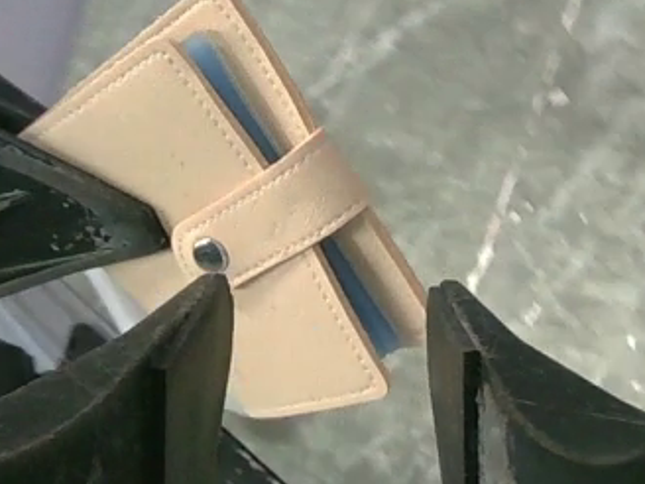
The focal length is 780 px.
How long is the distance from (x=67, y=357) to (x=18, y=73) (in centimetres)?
27.7

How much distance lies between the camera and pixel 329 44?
47.7cm

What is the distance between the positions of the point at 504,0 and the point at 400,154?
0.323ft

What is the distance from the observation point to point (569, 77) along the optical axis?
357mm

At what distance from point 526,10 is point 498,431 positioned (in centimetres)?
33.6

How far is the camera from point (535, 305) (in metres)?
0.357

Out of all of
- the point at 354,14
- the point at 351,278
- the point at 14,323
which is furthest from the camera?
the point at 14,323

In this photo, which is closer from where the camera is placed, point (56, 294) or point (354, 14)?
point (354, 14)

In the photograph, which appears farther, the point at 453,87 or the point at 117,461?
the point at 453,87

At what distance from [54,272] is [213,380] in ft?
0.313

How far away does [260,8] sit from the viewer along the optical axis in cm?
53.2

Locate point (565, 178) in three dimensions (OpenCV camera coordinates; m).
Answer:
(0.113, -0.030, 0.353)

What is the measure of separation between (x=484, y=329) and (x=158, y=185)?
113 millimetres

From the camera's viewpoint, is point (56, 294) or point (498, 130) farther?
point (56, 294)

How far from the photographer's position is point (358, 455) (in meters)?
0.425

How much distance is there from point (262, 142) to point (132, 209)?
0.041 meters

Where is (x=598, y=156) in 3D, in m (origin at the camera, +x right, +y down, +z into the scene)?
(0.125, -0.039, 0.342)

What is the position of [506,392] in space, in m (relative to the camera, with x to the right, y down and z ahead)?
(0.021, 0.017, 0.087)

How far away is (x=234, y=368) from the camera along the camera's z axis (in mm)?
217

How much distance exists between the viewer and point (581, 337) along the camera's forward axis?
0.340 m

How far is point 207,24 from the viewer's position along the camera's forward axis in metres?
0.178

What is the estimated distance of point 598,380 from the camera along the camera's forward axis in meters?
0.332

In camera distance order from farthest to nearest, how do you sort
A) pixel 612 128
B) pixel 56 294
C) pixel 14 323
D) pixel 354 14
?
pixel 14 323
pixel 56 294
pixel 354 14
pixel 612 128
